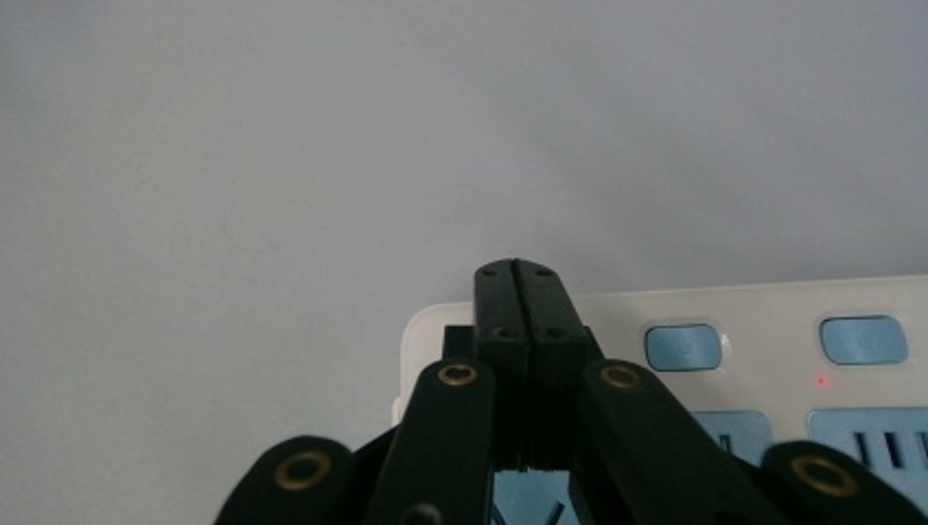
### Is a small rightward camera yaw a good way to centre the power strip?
Yes

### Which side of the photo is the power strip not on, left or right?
Left

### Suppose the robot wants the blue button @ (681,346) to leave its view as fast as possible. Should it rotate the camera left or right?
Left

